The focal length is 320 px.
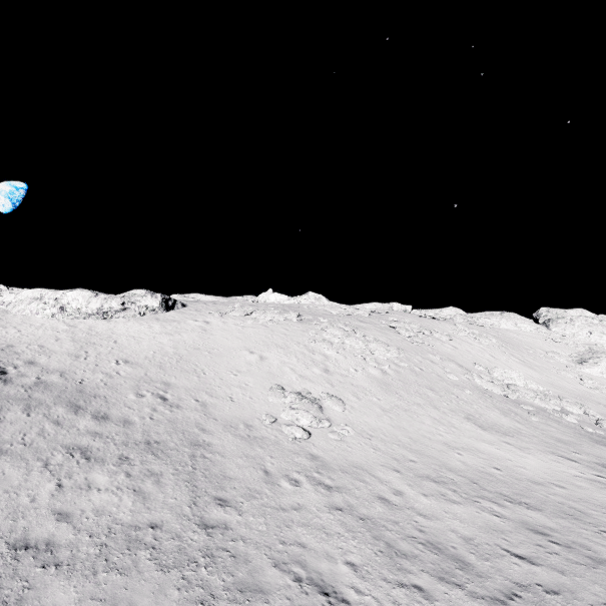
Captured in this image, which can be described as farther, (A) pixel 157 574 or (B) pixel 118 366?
(B) pixel 118 366

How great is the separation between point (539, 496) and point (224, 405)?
1423cm

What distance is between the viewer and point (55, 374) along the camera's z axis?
16.1 m

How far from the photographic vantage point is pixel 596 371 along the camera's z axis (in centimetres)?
3851

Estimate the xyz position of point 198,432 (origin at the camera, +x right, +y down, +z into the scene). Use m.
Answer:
(-4.43, 5.50, 13.57)

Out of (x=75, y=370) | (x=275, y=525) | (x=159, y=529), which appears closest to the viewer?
(x=159, y=529)

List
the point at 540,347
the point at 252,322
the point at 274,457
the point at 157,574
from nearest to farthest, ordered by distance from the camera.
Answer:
the point at 157,574 → the point at 274,457 → the point at 252,322 → the point at 540,347

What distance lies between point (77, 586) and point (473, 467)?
15085 millimetres

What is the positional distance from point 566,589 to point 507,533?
204 centimetres

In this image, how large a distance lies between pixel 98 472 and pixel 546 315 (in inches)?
3000

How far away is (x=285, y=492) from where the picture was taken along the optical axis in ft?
35.8

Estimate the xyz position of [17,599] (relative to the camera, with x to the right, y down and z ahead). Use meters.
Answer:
(-5.43, 5.64, 6.06)

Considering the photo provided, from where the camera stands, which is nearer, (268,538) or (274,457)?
(268,538)

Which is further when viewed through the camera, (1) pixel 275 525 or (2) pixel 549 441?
(2) pixel 549 441

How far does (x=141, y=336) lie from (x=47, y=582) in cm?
1972

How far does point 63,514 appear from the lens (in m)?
8.24

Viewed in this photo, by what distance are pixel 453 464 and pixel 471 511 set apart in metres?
3.33

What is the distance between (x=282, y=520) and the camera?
31.6 ft

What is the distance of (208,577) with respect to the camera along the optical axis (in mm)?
7326

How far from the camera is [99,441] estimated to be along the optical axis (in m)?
11.6

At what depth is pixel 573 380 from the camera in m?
35.3

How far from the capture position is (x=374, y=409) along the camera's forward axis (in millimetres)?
18912

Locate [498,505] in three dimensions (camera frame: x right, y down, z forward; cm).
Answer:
(736, 767, 1240)
